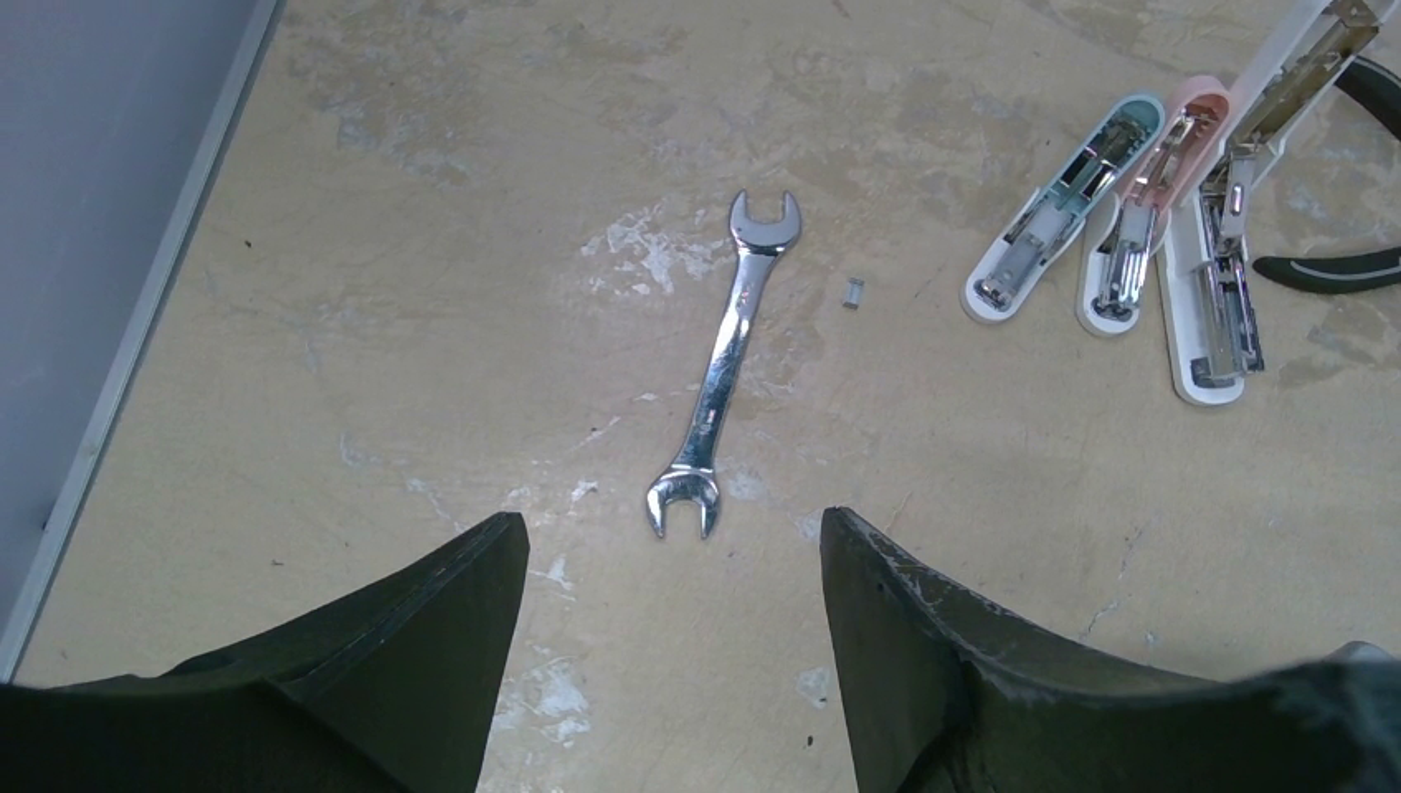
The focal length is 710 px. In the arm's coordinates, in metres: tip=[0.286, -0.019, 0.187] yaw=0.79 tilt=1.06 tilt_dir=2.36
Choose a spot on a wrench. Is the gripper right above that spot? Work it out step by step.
Wrench: at (683, 483)
Spot straight below the gripper: (686, 546)
Gap right in the picture: about -0.002 m
Gap up in the picture: about 0.028 m
Picture right, in the arm's axes = (cos(yaw), sin(yaw)) = (cos(0.79), sin(0.79)) = (0.704, 0.710)
Picture up, in the arm's axes = (-sin(yaw), cos(yaw)) = (-0.710, 0.704)
Move = gap right * picture right + gap up * picture up = -0.002 * (0.704, 0.710) + 0.028 * (-0.710, 0.704) = (-0.021, 0.018) m
New position = tip + move = (0.286, -0.019) + (-0.021, 0.018) = (0.265, -0.001) m
Distance to move = sqrt((-0.021)^2 + 0.018^2) = 0.028 m
Lined up (within 0.02 m)? 0.028 >= 0.02, so no
